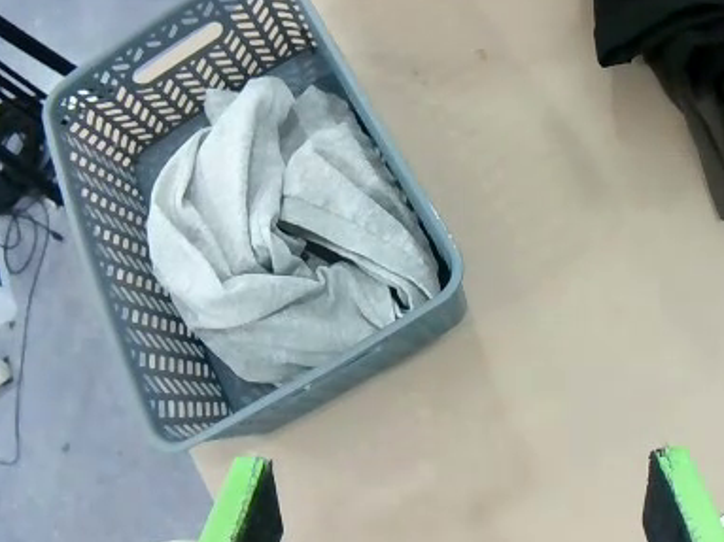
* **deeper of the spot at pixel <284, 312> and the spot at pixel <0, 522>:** The spot at pixel <0, 522>.
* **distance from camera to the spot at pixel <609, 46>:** 18 inches.
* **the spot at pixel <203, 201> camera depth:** 19 inches.
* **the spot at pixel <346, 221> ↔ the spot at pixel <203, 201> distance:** 4 inches.
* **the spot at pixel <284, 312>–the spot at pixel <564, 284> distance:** 8 inches.
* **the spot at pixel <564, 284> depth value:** 19 inches.
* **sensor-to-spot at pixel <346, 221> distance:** 19 inches.
